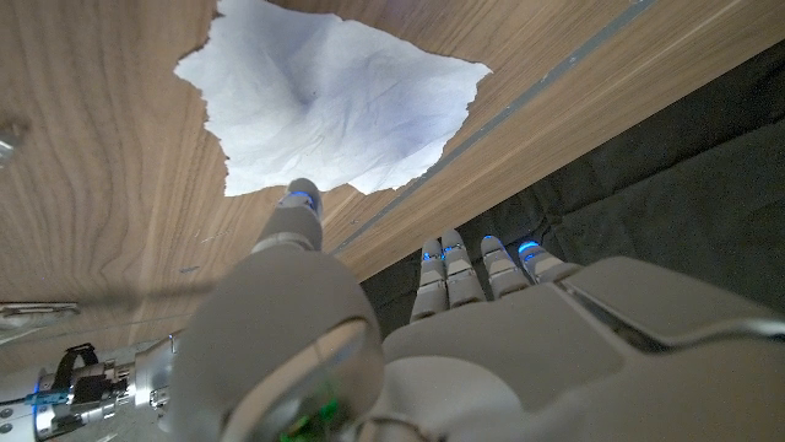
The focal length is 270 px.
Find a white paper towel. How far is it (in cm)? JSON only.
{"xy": [331, 101], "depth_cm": 19.3}
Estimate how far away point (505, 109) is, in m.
0.27
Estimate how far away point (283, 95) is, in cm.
17.7
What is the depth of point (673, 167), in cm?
44.3
